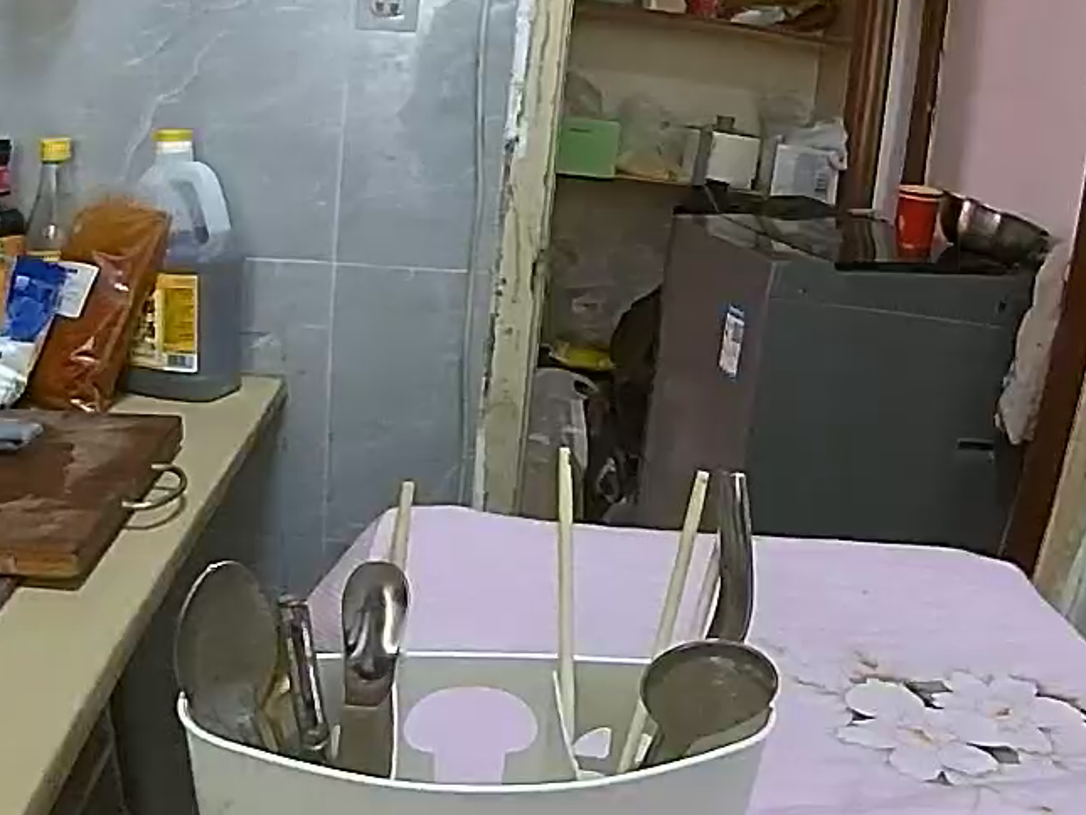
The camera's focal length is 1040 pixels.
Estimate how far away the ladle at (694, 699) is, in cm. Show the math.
Actual size ≈ 4.4 cm
Endpoints: (647, 712), (779, 677)
Size in the image = √((779 - 647)² + (712 - 677)²) = 137 px
Depth = focal length · actual size / size in the image = 1040 · 4.4 / 137 = 33.4 cm
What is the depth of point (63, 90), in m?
0.876
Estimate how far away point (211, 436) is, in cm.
85.2
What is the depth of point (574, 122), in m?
2.024
